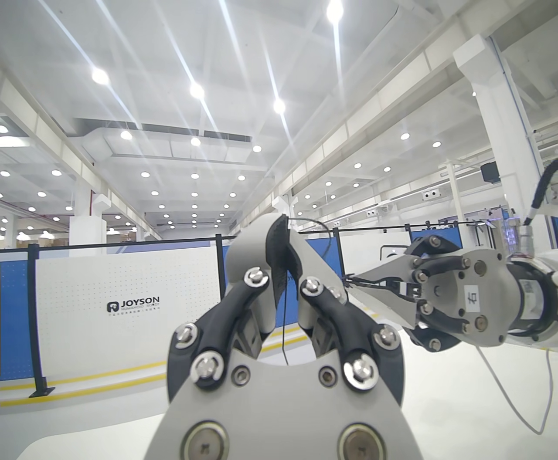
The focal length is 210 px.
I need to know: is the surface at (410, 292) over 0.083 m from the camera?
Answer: Yep
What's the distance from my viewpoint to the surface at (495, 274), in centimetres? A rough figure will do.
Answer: About 14 cm from the camera.
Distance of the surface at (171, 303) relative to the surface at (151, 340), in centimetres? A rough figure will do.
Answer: About 34 cm, straight-line.
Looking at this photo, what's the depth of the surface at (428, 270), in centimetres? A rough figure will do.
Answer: The camera is 14 cm from the surface at (428, 270).
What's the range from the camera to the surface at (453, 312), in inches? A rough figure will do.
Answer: It's roughly 5 in from the lens.
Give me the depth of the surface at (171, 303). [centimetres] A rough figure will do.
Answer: Close to 184 cm.
